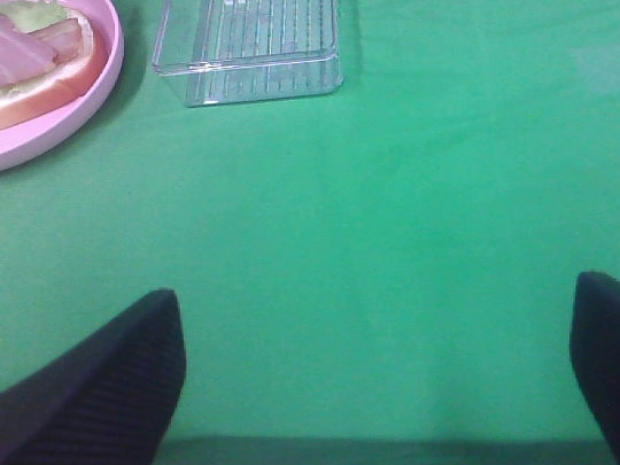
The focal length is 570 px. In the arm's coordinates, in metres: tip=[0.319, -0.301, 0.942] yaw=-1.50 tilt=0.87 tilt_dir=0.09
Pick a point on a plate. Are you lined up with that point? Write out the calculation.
Plate: at (26, 140)
Going straight down, the gripper lands at: (366, 423)
Gap right in the picture ≈ -0.231 m
Gap up in the picture ≈ 0.182 m
Picture right, in the arm's axes = (cos(yaw), sin(yaw)) = (cos(-1.50), sin(-1.50)) = (0.071, -0.997)
Picture up, in the arm's axes = (-sin(yaw), cos(yaw)) = (0.997, 0.071)
Move = gap right * picture right + gap up * picture up = -0.231 * (0.071, -0.997) + 0.182 * (0.997, 0.071) = (0.165, 0.243) m
Goal = tip + move = (0.319, -0.301) + (0.165, 0.243) = (0.484, -0.058) m
Length of the move = sqrt(0.165^2 + 0.243^2) = 0.294 m
Lined up (within 0.02 m)? 0.294 >= 0.02, so no
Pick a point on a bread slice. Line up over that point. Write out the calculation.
Bread slice: at (26, 100)
Going straight down, the gripper lands at: (366, 423)
Gap right in the picture ≈ -0.251 m
Gap up in the picture ≈ 0.226 m
Picture right, in the arm's axes = (cos(yaw), sin(yaw)) = (cos(-1.50), sin(-1.50)) = (0.071, -0.997)
Picture up, in the arm's axes = (-sin(yaw), cos(yaw)) = (0.997, 0.071)
Move = gap right * picture right + gap up * picture up = -0.251 * (0.071, -0.997) + 0.226 * (0.997, 0.071) = (0.208, 0.266) m
Goal = tip + move = (0.319, -0.301) + (0.208, 0.266) = (0.527, -0.035) m
Length of the move = sqrt(0.208^2 + 0.266^2) = 0.338 m
Lined up before moving (within 0.02 m)? 0.338 >= 0.02, so no
